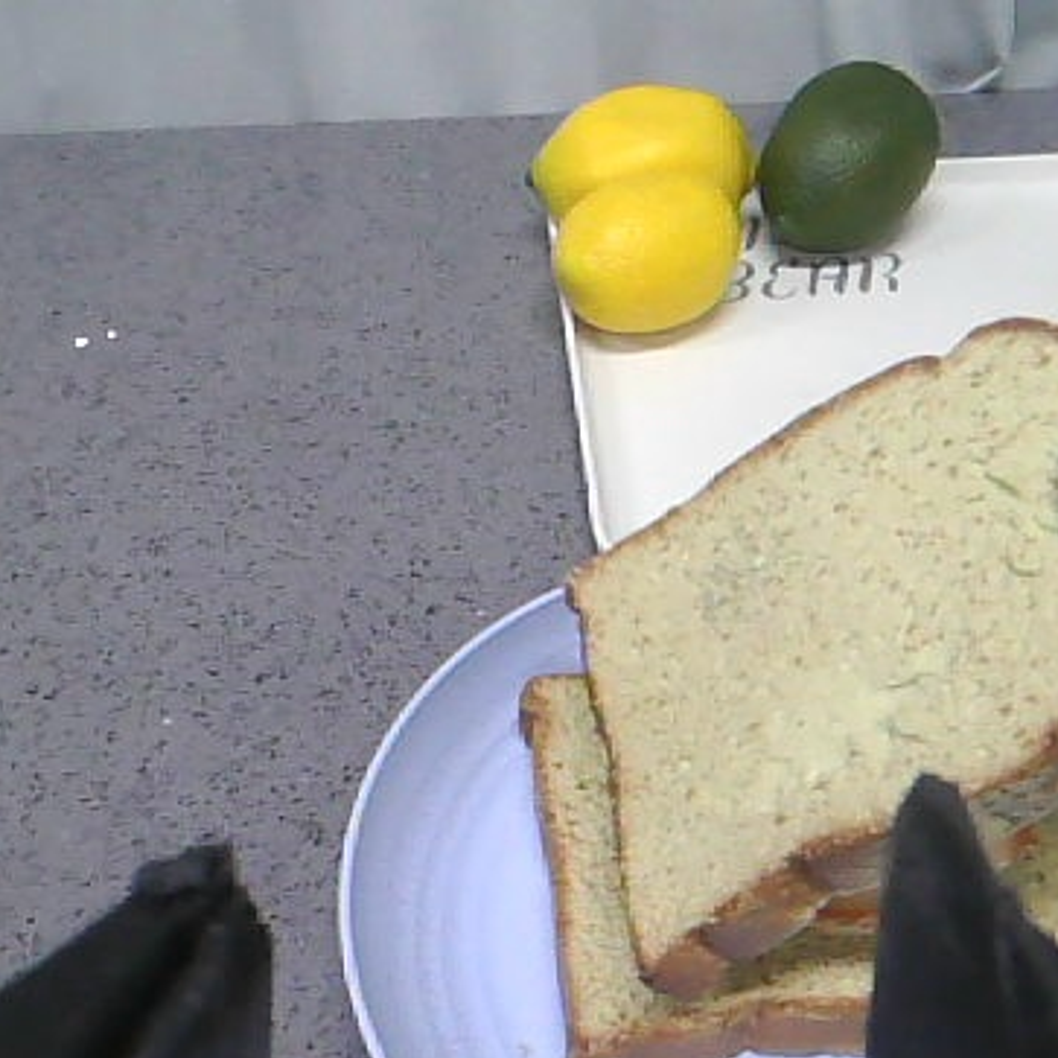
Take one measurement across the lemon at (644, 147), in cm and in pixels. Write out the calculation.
Physical size ≈ 8.3 cm
Endpoints: (538, 156), (747, 139)
Size in the image = √((747 − 538)² + (156 − 139)²) = 210 px
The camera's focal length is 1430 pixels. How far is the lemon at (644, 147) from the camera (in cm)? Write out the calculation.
Depth = focal length × physical size / size in the image = 1430 × 8.3 / 210 = 56.5 cm
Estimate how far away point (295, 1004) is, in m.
0.35
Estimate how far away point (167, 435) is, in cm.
51.0
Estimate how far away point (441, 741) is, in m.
0.38
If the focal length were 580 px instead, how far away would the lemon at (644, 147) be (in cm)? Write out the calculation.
Depth = focal length × physical size / size in the image = 580 × 8.3 / 210 = 22.9 cm
